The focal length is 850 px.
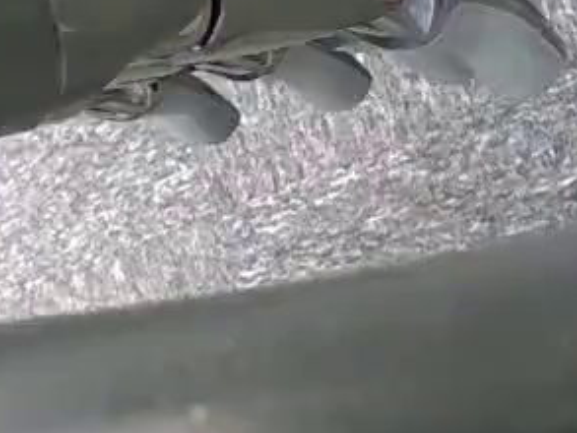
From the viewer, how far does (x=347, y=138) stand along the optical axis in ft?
2.412

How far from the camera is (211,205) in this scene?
2.768 feet

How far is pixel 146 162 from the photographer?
0.890 meters

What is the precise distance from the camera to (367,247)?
2.415 ft

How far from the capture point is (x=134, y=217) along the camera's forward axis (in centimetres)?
91.3

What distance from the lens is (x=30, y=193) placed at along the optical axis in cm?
101.7

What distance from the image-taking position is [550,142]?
62.1cm

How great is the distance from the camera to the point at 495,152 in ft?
2.131

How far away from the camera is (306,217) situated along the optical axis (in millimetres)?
774
